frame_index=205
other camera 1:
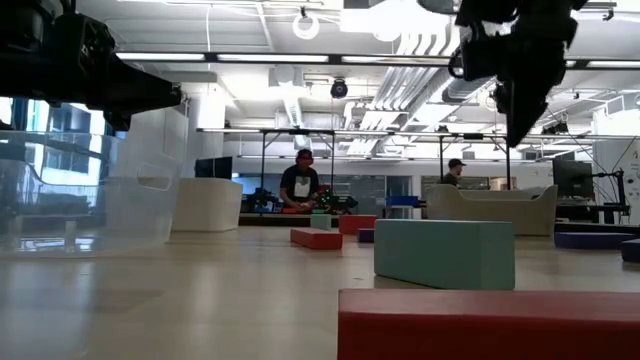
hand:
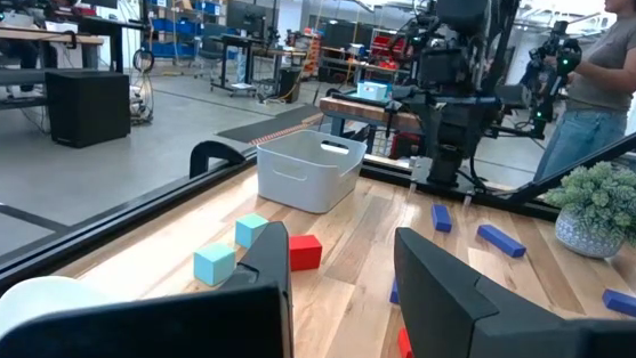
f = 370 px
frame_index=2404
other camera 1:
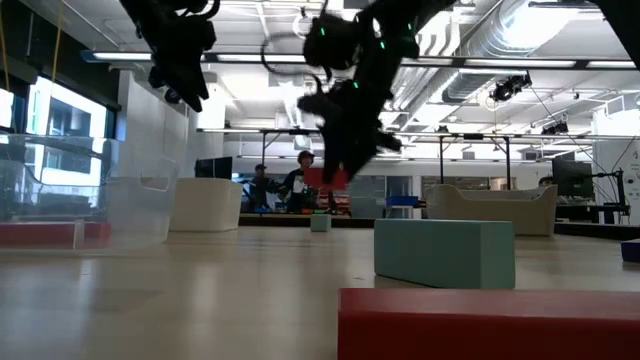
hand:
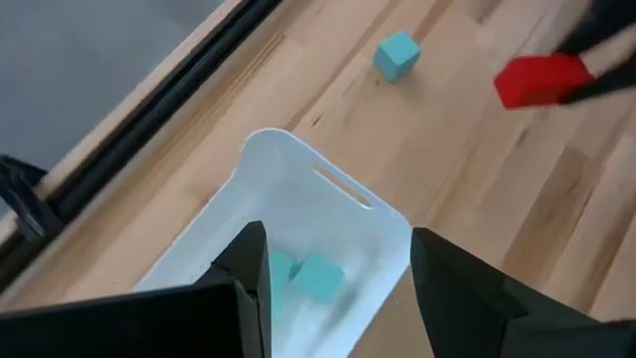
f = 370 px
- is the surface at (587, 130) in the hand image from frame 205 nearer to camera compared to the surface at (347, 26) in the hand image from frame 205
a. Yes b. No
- a
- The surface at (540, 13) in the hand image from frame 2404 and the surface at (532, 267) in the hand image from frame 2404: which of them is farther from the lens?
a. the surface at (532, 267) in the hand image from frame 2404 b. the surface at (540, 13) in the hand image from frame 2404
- b
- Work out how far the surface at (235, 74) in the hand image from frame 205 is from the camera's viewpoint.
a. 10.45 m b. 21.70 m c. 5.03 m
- c
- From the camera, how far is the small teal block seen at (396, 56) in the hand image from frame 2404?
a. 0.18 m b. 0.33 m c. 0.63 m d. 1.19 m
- b
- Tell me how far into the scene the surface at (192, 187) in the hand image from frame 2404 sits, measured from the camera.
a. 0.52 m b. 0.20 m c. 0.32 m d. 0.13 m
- c
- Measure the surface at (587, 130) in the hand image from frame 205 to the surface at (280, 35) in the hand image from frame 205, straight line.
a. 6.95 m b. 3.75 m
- b
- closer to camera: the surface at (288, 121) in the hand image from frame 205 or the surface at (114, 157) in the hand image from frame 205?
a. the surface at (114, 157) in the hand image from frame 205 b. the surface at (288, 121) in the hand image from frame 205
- a
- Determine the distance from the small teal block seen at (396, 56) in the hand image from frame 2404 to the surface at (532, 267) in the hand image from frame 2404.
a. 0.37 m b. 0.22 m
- b
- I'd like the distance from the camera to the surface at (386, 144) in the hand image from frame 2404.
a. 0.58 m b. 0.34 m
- b
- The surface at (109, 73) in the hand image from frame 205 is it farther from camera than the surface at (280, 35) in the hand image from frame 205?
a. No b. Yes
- a
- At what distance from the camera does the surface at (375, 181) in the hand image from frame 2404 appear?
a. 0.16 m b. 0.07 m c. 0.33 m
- c
